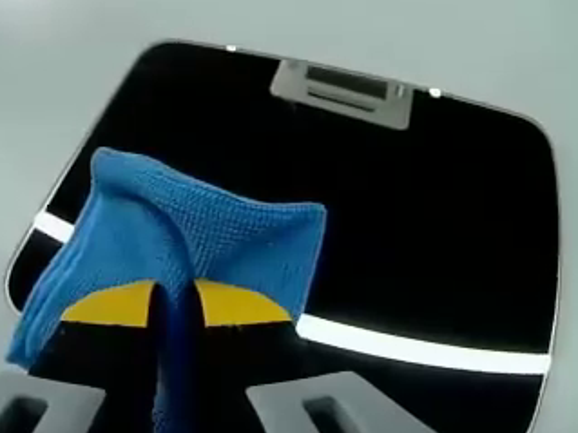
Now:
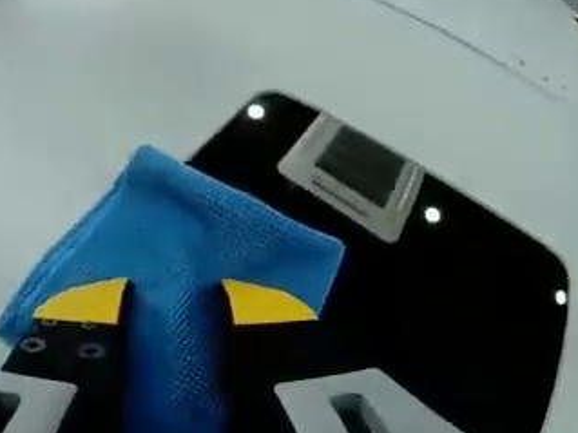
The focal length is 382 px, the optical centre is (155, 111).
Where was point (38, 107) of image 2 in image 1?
out of view
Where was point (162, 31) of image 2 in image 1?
[73, 18]
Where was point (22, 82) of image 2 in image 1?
out of view
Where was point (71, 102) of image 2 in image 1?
[5, 118]
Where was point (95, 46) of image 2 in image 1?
[16, 56]
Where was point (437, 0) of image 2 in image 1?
out of view
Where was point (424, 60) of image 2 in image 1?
out of view
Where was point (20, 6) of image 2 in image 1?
out of view
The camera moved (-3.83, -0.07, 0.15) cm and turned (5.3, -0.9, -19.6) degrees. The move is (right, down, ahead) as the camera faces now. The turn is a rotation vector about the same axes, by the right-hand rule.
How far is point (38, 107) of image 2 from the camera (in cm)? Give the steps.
Same point in image 1: out of view, so can't triangulate
Estimated depth ≈ 21.6 cm
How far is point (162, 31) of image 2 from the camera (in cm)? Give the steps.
Same point in image 1: (73, 18)
Lens distortion: small
Corrected for the turn = (73, 18) rotated by (-5.3, 0.9, 19.6) degrees = (110, 34)
Shift in x = 110 - 162 = -52 px
Pixels from centre = 110 - 155 = -45 px
Depth = (focal length × move right - pixels from centre × move ahead) / shift = (382 × (-3.83) - (-45) × 0.15) / (-52) = (-1463.06 - (-6.75)) / (-52) = -1456.31 / (-52) = 28.0 cm
